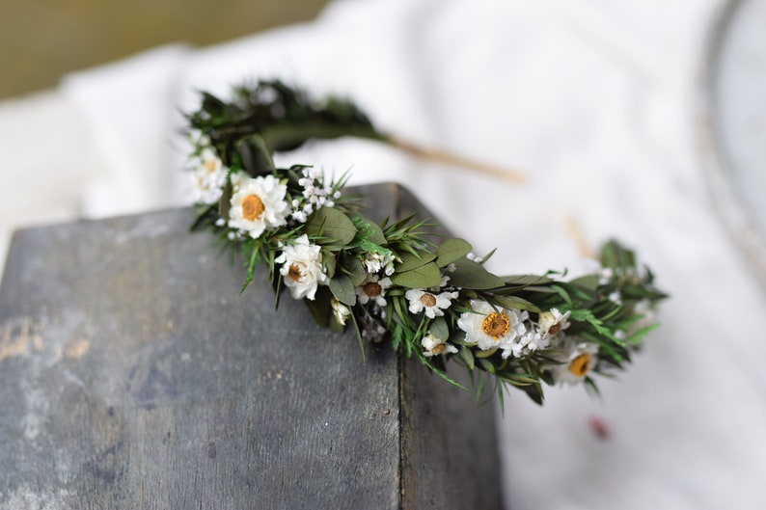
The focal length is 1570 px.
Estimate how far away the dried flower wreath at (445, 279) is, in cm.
46.8
